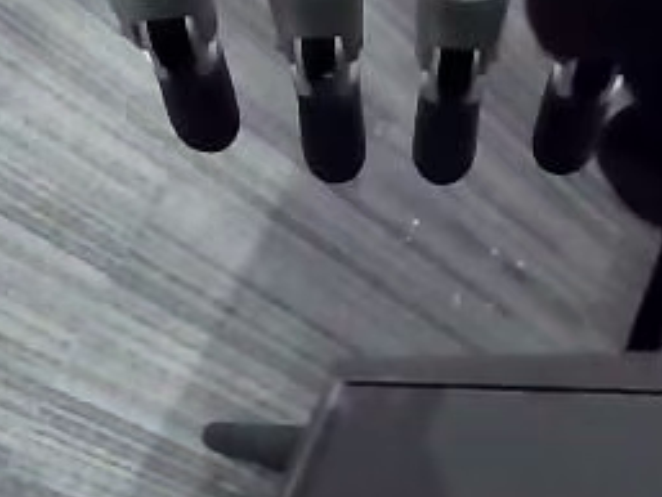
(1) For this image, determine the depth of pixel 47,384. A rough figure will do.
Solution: roughly 23 inches
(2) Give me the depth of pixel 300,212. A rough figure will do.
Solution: roughly 26 inches
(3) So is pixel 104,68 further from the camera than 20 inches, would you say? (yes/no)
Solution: yes
